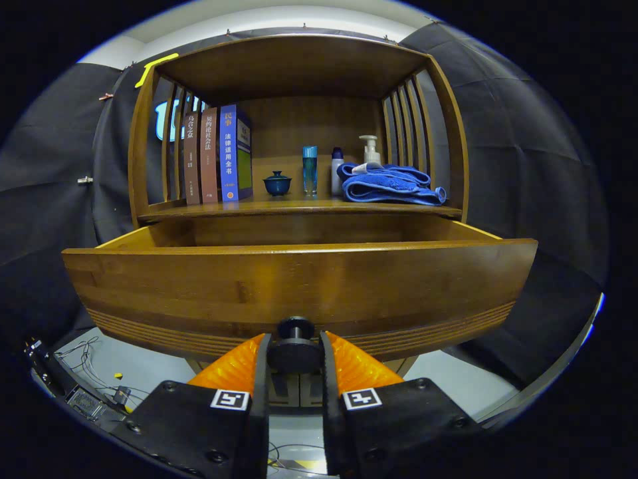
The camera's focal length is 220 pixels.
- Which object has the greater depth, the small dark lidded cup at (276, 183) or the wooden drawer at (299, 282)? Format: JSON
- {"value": "small dark lidded cup"}
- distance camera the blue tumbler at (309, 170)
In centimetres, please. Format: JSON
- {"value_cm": 51.3}
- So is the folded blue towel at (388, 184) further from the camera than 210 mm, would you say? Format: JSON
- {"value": true}
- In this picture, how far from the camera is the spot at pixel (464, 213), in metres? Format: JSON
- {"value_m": 0.298}
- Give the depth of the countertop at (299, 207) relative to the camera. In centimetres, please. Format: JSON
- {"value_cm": 27.7}
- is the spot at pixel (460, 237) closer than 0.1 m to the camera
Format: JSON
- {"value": false}
